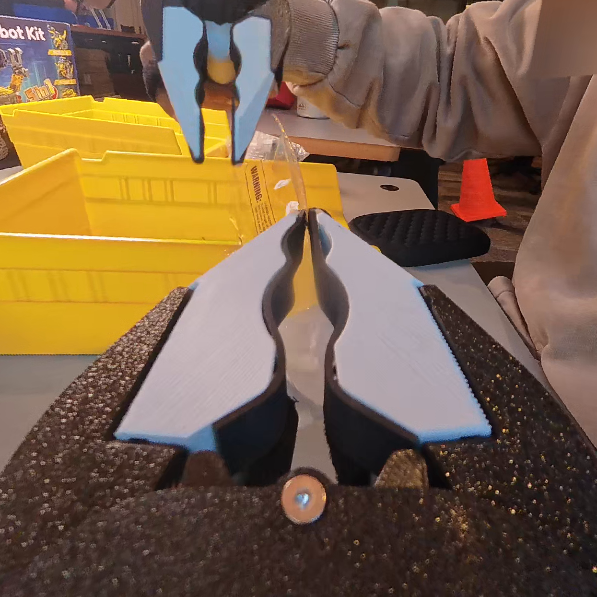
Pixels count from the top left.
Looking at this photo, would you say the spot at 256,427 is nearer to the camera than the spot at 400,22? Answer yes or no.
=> Yes.
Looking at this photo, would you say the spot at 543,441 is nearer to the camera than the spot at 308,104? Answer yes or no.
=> Yes.
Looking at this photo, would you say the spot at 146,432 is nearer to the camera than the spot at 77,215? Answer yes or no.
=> Yes.
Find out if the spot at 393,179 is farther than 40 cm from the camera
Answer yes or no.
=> Yes.
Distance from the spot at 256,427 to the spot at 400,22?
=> Roughly 42.0 cm in a straight line.
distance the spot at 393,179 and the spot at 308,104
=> I'd say 38.1 cm.
